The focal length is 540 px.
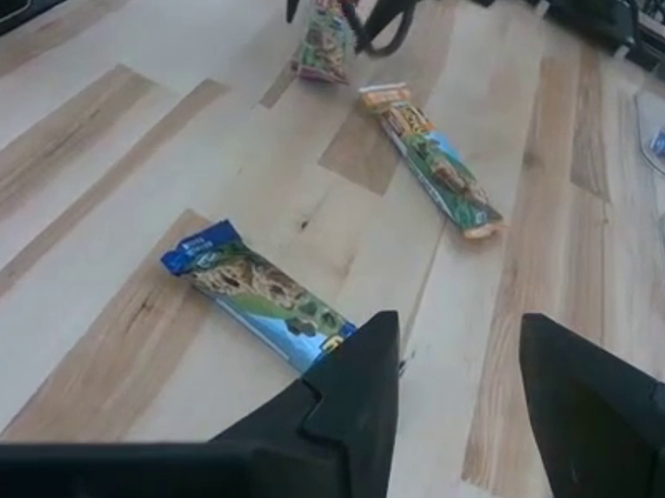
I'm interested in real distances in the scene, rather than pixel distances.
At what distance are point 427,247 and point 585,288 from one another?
0.388 ft

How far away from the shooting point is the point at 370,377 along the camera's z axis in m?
0.076

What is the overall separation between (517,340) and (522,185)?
0.140m

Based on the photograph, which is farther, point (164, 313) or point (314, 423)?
point (164, 313)

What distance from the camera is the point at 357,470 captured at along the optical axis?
67mm

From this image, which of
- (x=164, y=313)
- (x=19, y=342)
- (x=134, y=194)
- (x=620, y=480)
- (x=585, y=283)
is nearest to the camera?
(x=620, y=480)

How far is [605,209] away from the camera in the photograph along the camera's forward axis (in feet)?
1.347

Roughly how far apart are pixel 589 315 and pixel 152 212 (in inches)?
10.58

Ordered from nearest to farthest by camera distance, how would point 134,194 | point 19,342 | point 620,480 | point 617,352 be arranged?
point 620,480 < point 19,342 < point 134,194 < point 617,352

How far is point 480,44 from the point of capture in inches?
19.84

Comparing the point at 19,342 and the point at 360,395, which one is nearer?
the point at 360,395

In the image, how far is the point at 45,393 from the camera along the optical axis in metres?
0.227

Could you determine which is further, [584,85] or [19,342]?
[584,85]

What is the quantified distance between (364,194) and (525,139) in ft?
0.586

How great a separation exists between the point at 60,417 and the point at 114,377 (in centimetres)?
2.3

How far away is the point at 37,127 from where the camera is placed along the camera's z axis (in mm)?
300

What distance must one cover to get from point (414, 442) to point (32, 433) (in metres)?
0.155

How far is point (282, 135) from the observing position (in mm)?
350

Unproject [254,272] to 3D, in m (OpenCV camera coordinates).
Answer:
(-0.036, 0.011, 0.265)

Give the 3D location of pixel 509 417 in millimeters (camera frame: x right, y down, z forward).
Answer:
(93, 88, 274)

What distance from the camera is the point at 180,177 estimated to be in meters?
0.307

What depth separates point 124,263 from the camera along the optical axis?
268 millimetres

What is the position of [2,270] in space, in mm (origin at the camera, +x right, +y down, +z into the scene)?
(-139, 9, 251)
